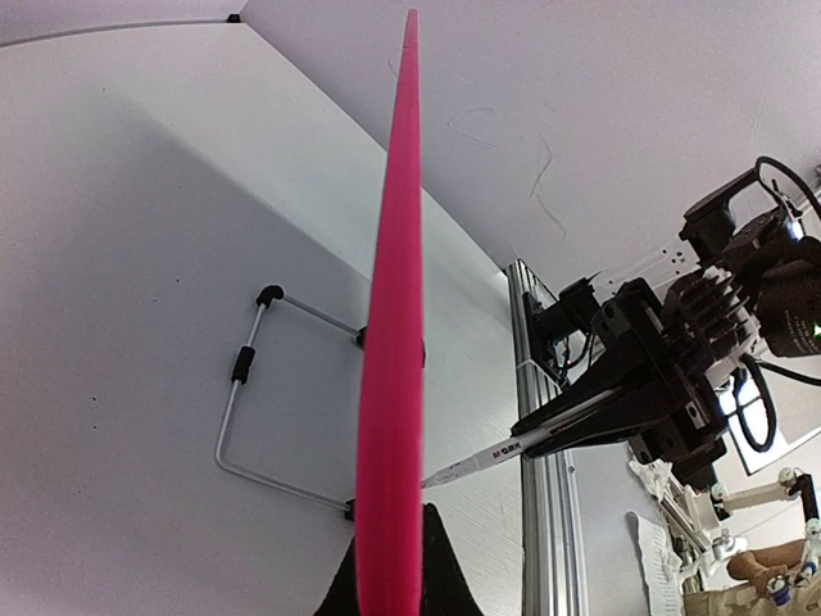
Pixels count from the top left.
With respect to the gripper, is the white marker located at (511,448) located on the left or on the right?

right

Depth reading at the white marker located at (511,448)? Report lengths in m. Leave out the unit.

0.206

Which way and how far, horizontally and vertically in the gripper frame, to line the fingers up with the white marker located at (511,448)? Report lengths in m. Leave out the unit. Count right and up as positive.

[0.057, -0.067]

